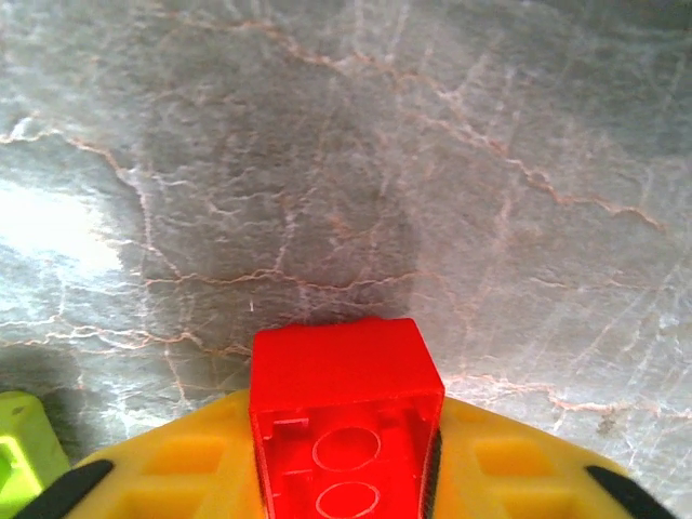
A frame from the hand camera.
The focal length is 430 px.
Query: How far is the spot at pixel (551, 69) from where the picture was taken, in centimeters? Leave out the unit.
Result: 7.4
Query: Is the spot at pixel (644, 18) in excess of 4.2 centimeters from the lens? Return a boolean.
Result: true
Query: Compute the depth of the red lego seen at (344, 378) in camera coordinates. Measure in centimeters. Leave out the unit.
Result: 7.5
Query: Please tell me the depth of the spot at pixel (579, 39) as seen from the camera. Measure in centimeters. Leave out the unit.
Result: 7.2
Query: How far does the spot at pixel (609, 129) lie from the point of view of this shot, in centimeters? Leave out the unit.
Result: 8.2
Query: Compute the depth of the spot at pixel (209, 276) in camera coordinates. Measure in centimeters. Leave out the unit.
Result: 7.9
